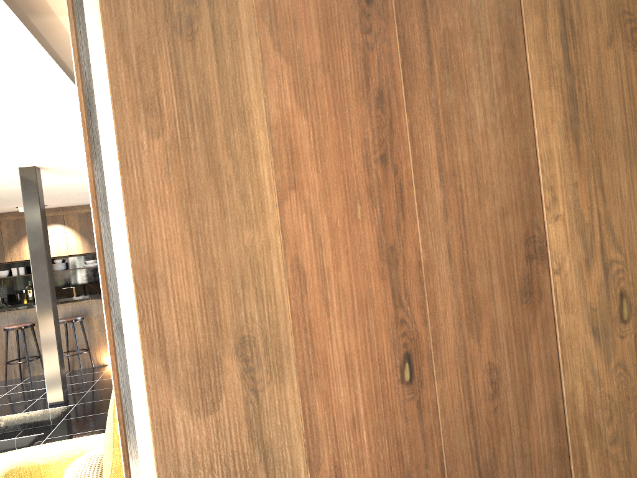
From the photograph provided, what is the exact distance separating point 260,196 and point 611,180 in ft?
2.68

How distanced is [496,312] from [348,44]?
0.67 metres

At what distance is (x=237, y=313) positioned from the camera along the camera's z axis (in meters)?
1.12

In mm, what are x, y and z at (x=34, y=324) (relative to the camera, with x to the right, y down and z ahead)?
(-4023, 1105, 7815)

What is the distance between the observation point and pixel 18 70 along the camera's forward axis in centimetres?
317

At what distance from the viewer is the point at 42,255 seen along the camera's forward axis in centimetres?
620

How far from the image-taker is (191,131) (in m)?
1.11

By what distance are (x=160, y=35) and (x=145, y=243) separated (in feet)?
1.36

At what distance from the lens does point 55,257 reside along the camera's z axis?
1116 cm

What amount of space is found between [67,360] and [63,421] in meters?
2.86

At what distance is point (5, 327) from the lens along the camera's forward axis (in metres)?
7.63

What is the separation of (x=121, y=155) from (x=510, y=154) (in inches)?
32.7

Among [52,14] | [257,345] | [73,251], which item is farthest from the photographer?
[73,251]

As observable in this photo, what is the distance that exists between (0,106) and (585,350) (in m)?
3.99

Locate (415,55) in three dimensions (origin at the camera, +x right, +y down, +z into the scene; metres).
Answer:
(0.21, -0.41, 1.20)

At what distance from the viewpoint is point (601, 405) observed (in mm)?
1277

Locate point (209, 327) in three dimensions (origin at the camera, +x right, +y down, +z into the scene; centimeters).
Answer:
(-22, 16, 111)

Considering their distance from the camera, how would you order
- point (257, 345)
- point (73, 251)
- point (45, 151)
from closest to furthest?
point (257, 345)
point (45, 151)
point (73, 251)

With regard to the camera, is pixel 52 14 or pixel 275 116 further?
pixel 52 14

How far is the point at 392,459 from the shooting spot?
3.88ft

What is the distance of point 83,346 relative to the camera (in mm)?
8158

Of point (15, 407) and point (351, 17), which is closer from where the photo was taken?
point (351, 17)

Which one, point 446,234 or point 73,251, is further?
point 73,251
